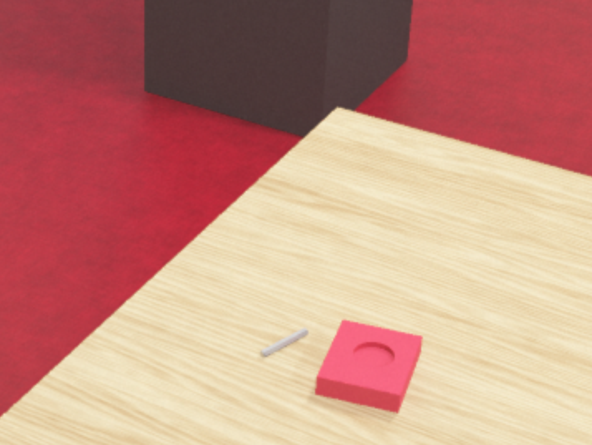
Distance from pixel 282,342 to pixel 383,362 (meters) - 0.079 m
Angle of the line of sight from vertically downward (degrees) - 58 deg
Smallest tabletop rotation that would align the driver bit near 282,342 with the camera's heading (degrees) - 45 deg
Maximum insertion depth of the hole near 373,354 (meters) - 0.005 m
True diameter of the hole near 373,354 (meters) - 0.031 m
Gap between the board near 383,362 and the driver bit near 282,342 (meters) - 0.023 m
